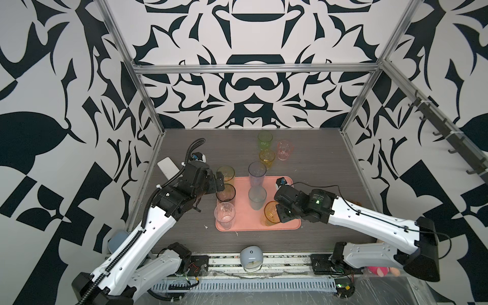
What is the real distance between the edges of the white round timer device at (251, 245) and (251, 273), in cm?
11.9
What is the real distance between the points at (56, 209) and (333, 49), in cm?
121.9
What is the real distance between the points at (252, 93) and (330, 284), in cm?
94.6
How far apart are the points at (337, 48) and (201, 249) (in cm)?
108.8
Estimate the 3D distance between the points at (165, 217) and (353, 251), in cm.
58.2
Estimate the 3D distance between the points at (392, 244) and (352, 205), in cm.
11.2
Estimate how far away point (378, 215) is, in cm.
46.4
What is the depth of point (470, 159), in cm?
56.3
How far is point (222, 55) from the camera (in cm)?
92.7
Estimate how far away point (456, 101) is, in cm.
62.0
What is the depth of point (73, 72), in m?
0.64
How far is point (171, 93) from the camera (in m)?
1.09
